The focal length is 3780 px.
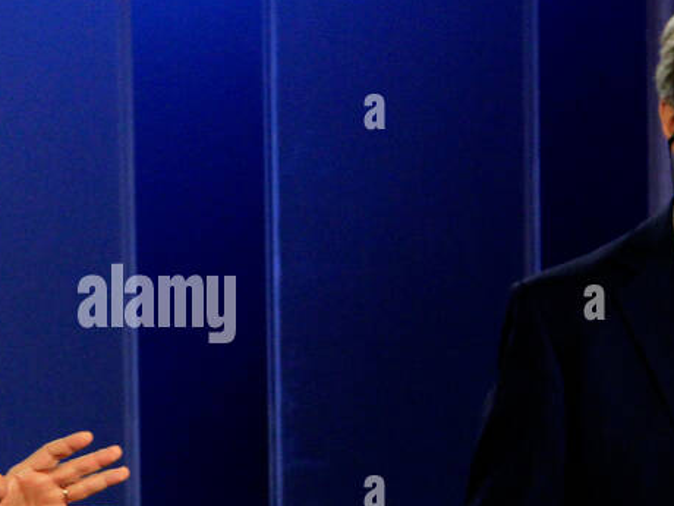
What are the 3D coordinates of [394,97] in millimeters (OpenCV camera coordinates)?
(138, -370, 9056)

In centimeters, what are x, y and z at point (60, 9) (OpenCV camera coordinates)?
(-66, -59, 910)

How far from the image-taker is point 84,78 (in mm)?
9140

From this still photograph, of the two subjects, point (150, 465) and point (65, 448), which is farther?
point (150, 465)

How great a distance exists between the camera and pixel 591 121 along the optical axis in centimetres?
901

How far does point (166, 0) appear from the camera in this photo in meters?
9.12

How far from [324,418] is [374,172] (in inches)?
23.7

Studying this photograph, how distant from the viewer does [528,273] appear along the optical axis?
9058mm

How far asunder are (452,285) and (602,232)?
38 centimetres

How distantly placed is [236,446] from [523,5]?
4.12 ft

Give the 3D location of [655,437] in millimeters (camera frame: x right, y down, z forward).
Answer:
(502, 291, 5985)

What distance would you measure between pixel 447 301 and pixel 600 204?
16.8 inches

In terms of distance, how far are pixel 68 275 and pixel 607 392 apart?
3.25 meters

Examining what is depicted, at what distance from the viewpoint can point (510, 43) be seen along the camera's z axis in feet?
29.8

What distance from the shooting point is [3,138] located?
9110 mm

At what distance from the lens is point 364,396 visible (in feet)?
29.4

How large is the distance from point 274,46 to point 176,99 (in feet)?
0.96

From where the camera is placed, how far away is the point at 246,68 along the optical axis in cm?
910

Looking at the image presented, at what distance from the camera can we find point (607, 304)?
6.15 m
